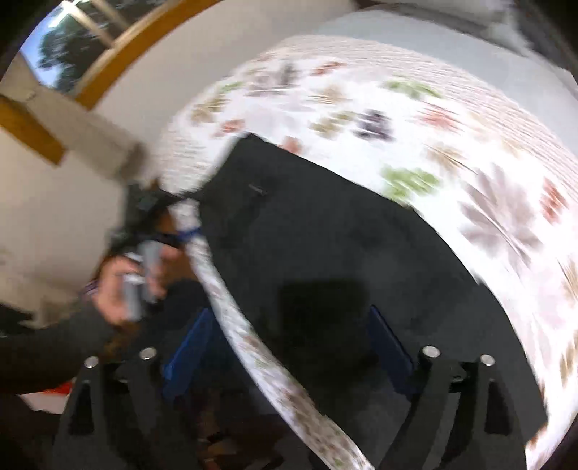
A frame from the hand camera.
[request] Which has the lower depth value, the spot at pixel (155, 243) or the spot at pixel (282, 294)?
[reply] The spot at pixel (155, 243)
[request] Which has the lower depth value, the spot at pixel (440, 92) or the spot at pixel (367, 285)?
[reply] The spot at pixel (367, 285)
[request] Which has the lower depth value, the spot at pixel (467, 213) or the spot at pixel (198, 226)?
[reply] The spot at pixel (467, 213)
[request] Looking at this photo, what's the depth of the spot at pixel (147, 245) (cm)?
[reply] 22.2 cm
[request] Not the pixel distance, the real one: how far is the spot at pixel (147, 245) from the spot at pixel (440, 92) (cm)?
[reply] 60.3 cm
